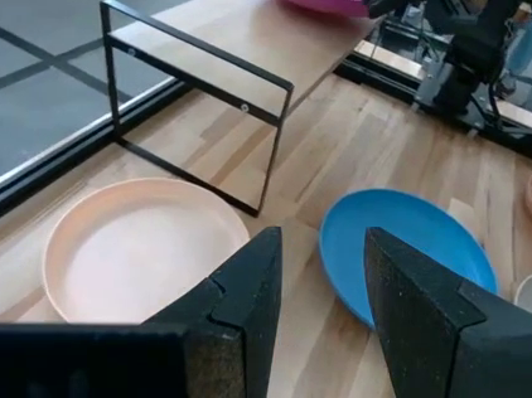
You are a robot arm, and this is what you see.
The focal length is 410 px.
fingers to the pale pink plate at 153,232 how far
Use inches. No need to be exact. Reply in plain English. The gap between the jaw tips and the pale pink plate at 153,232 is about 14 inches.
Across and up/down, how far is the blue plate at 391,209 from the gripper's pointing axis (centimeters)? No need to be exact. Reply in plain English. The alignment correction needed for the blue plate at 391,209 in the end effector's frame is 11 centimeters right and 16 centimeters down.
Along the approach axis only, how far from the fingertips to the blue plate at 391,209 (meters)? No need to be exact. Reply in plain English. Moving straight along its axis, the tool tip reaches the level of the blue plate at 391,209 after 0.36 meters.
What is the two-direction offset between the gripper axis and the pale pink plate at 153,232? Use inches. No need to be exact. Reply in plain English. To line the gripper up with the pale pink plate at 153,232 in its own frame, it should move 6 inches left and 6 inches down.
